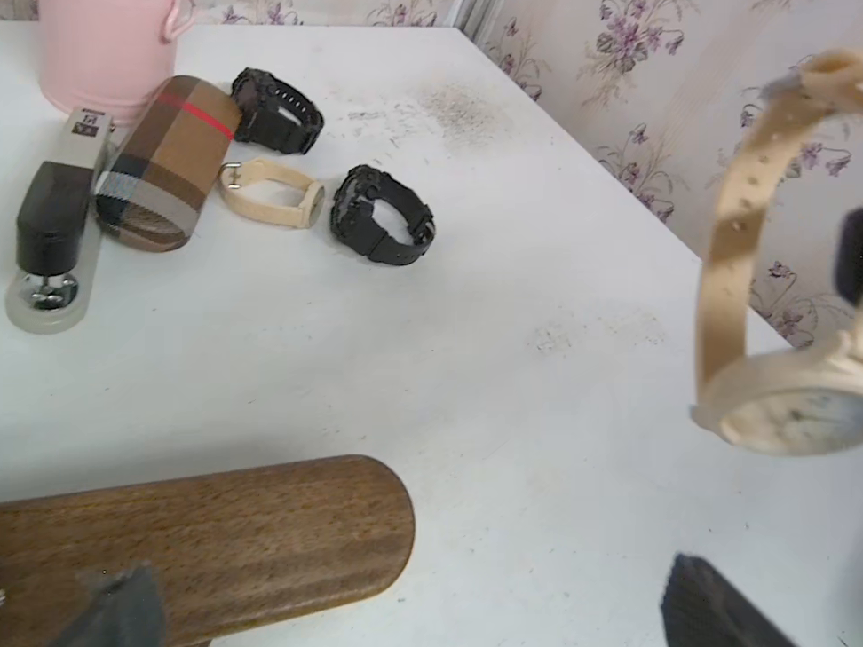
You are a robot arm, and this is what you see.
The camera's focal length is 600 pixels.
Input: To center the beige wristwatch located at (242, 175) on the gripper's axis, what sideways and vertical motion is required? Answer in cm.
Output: left 13.0 centimeters, down 6.3 centimeters
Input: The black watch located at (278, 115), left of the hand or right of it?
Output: left
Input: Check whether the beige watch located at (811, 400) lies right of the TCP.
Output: yes
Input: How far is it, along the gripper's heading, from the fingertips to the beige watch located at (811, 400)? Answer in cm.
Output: 2.4 centimeters
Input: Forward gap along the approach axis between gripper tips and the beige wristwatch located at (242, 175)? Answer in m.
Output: 0.358 meters
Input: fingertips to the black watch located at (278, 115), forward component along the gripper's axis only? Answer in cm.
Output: 39.4 centimeters
